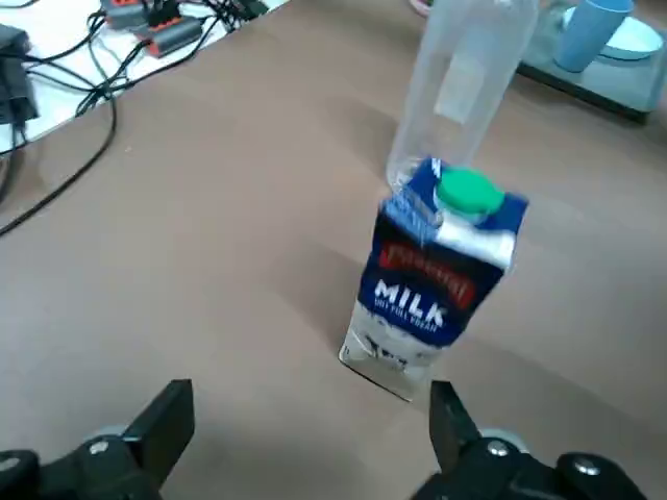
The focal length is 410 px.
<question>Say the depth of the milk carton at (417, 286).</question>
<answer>Approximately 23.0 centimeters.</answer>
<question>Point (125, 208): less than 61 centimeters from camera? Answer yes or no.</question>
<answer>Yes.</answer>
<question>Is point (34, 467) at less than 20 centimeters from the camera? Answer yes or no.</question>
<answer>Yes.</answer>
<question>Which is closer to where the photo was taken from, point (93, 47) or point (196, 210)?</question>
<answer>Point (196, 210), it seems.</answer>
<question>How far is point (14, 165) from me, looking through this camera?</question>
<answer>Point (14, 165) sits about 44.8 centimeters away.</answer>
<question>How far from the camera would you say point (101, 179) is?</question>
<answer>It's about 45.1 centimeters away.</answer>
